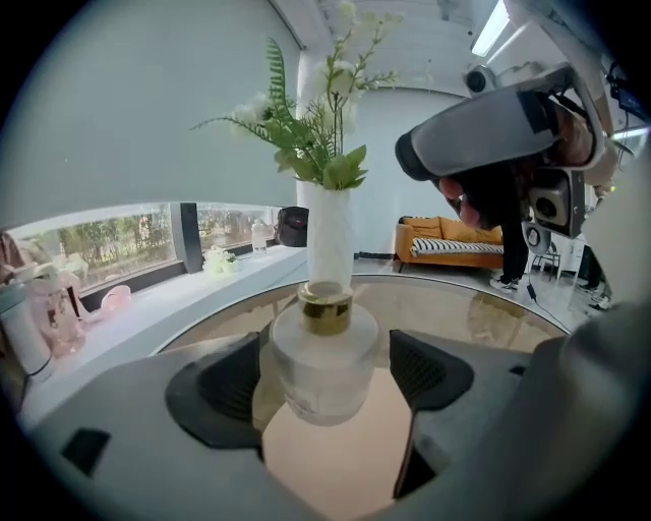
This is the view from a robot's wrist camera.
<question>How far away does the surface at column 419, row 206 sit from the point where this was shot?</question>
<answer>196.0 cm</answer>
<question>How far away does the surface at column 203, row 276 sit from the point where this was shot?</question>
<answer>50.9 cm</answer>
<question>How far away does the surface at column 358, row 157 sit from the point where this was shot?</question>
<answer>17.2 cm</answer>
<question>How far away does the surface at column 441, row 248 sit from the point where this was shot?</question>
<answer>140.2 cm</answer>
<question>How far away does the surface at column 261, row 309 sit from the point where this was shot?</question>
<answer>27.2 cm</answer>
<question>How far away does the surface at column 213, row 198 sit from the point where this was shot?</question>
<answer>55.1 cm</answer>
